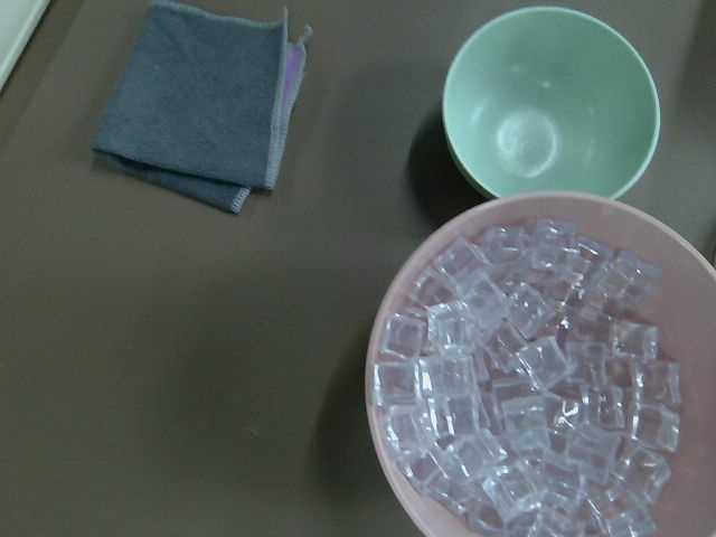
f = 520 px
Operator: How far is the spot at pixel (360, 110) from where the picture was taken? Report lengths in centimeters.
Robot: ~37.9 centimeters
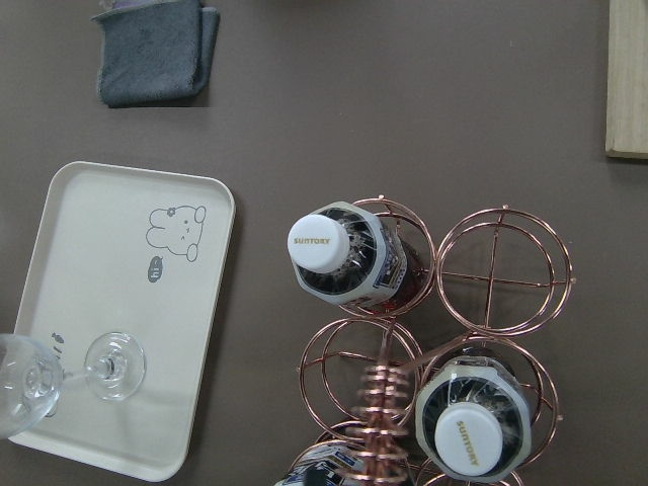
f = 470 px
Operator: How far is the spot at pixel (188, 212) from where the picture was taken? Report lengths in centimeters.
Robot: ~50.1 centimeters
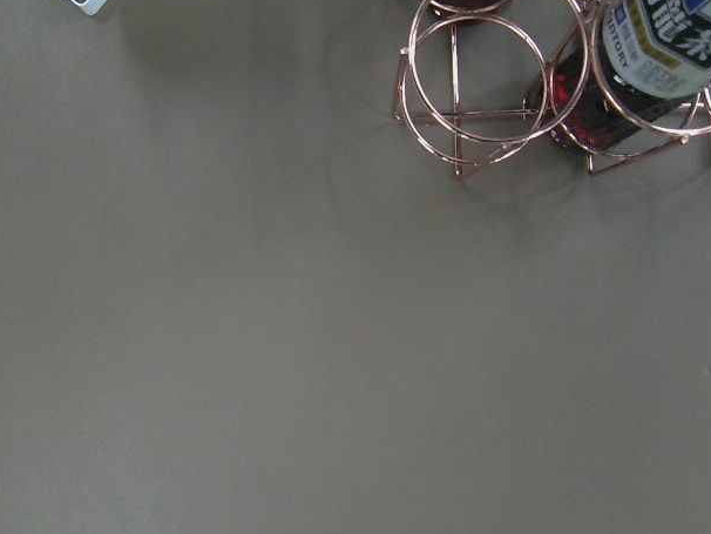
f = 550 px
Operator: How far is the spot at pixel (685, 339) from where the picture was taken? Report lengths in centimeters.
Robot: ~36.8 centimeters
